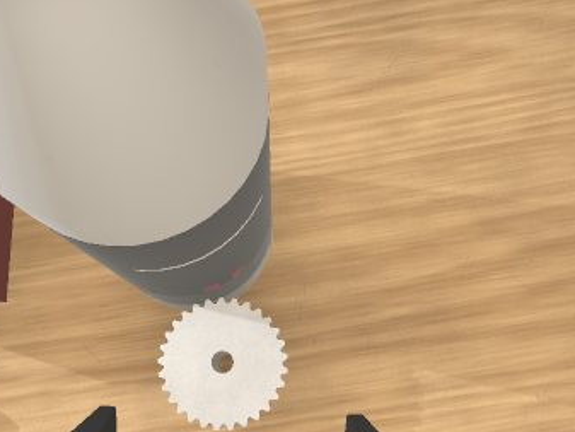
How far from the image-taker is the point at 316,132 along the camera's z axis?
0.225 metres

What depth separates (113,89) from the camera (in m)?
0.075

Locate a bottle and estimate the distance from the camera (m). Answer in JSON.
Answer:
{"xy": [92, 64], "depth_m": 0.072}

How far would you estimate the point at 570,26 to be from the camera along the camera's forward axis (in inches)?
9.63

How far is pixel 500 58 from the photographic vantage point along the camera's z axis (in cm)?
23.9

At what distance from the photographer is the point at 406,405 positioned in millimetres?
188

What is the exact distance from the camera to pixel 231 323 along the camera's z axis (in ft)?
0.568

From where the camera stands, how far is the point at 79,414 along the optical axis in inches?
7.21

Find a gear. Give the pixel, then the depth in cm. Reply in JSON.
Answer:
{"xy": [200, 374], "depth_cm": 16.7}

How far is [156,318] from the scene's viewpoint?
0.196 m
